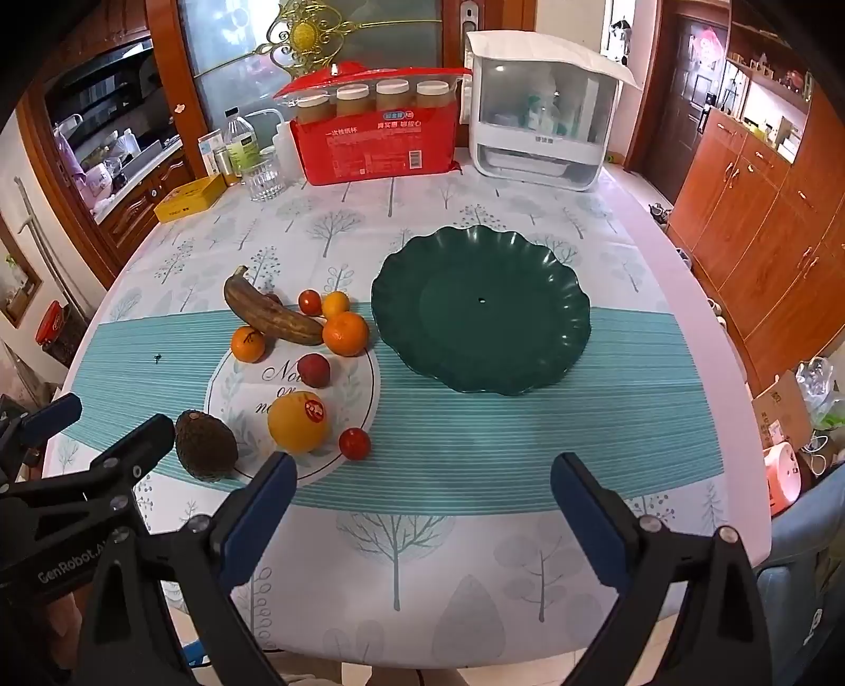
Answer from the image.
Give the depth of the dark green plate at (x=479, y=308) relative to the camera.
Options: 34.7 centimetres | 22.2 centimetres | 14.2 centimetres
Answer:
34.7 centimetres
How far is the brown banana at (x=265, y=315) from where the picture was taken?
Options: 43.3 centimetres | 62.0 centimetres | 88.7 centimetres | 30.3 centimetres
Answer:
30.3 centimetres
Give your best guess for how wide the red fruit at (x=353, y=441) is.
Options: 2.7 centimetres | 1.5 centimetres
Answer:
2.7 centimetres
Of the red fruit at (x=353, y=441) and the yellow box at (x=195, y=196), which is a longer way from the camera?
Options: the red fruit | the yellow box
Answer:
the yellow box
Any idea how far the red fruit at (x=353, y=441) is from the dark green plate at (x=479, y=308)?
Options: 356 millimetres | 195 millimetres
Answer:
195 millimetres
